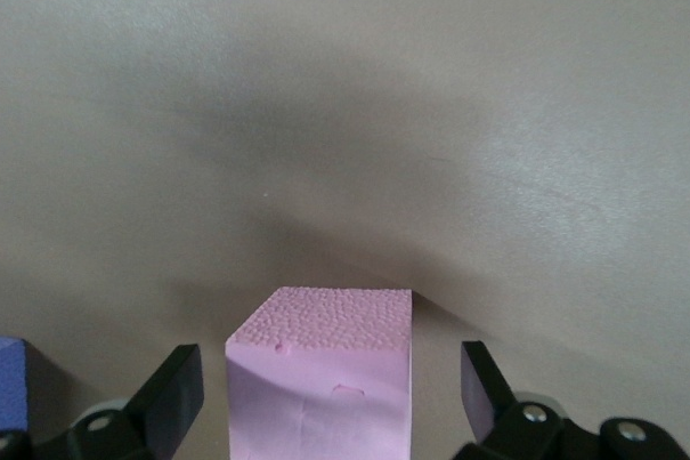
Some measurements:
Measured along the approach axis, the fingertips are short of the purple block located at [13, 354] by 5.2 cm.
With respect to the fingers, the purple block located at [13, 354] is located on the left.
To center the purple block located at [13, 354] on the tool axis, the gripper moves 16.2 cm to the left and 2.9 cm down.
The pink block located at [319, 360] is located 2.7 cm from the end effector's fingertips.
